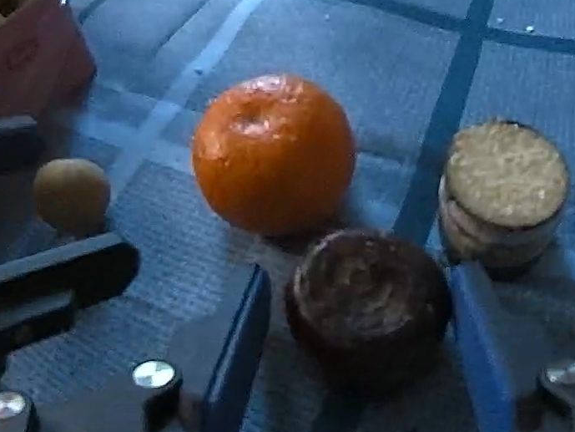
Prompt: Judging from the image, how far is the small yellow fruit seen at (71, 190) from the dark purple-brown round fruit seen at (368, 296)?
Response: 10 centimeters

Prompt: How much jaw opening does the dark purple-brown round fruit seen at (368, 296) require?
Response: 4 centimeters

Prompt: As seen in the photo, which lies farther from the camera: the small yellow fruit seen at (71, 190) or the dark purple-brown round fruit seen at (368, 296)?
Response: The small yellow fruit

